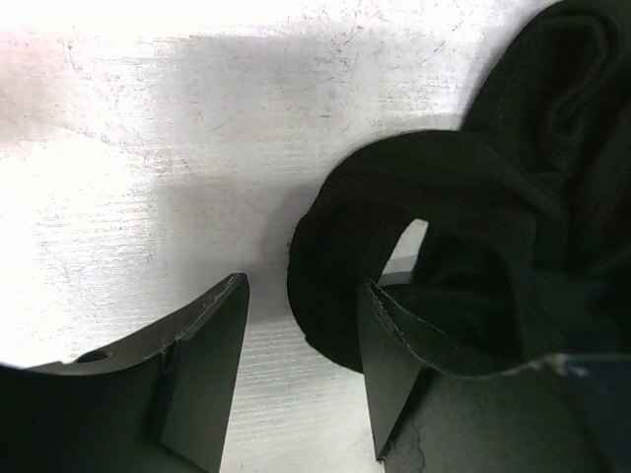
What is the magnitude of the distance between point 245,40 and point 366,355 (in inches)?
4.17

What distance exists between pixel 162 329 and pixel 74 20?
9.2 centimetres

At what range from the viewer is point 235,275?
14.3 centimetres

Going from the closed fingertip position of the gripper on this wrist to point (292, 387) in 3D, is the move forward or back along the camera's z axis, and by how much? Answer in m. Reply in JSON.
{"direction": "forward", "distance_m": 0.031}

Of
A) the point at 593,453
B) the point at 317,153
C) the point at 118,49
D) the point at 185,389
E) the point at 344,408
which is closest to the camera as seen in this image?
the point at 593,453

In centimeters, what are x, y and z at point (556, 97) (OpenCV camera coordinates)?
(8.8, -5.2, 13.9)

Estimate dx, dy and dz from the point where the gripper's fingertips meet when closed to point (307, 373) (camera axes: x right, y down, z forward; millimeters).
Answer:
(2, 45, 30)

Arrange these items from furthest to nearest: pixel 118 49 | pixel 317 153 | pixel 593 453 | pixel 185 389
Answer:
pixel 317 153, pixel 118 49, pixel 185 389, pixel 593 453

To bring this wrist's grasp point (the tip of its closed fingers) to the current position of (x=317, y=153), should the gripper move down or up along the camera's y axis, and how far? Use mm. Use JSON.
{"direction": "up", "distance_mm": 49}

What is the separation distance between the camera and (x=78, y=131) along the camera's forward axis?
0.120 m

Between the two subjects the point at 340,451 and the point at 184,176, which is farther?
the point at 340,451

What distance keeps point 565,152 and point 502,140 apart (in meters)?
0.027

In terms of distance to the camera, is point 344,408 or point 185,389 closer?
point 185,389

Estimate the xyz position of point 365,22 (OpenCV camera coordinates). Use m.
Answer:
(0.017, -0.072, 0.127)

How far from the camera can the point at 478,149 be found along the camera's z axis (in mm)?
140

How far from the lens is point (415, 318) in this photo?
3.92 inches

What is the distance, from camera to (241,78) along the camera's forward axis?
0.410 feet

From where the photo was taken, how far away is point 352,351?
16.2 cm

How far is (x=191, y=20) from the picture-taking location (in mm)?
116

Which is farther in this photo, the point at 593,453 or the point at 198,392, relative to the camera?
the point at 198,392

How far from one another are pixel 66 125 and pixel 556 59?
0.166m

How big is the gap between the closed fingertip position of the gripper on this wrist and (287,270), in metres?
0.009

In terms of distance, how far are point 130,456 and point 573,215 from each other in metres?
0.178

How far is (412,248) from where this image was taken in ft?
0.544

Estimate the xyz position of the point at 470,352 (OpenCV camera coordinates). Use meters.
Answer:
(0.032, 0.022, 0.078)

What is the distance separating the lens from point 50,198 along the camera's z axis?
0.412 feet

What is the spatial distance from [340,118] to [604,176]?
11.8 centimetres
